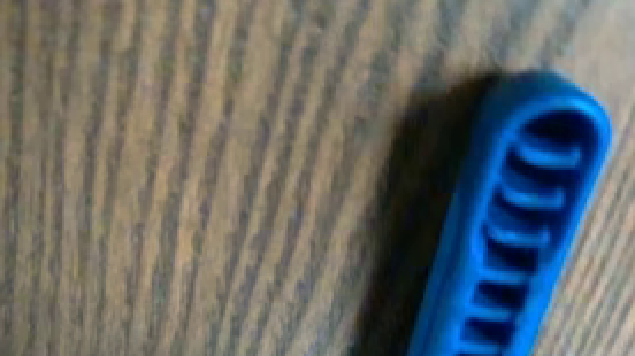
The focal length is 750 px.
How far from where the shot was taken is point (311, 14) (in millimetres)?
73

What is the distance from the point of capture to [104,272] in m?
0.083

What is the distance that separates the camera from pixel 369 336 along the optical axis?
88mm

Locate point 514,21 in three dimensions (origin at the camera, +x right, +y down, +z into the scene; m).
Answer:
(0.019, -0.015, 0.074)

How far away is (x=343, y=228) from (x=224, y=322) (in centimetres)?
1.8

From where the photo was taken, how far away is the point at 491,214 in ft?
0.240

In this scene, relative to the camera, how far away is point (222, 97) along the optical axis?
0.075 meters

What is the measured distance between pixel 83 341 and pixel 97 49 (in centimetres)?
3.5

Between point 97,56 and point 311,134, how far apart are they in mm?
23

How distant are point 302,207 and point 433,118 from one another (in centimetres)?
1.7

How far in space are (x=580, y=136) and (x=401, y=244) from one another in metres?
0.023

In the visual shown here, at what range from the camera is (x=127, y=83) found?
2.95 inches

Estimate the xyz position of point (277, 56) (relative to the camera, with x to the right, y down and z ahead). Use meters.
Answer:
(-0.004, -0.012, 0.074)

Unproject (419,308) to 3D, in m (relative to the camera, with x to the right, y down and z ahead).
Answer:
(0.012, 0.015, 0.087)

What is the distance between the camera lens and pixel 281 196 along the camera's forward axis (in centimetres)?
8.0

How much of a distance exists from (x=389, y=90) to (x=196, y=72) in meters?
0.019

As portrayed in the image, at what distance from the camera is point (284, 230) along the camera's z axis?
0.082 meters

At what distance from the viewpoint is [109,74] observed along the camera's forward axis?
7.4cm
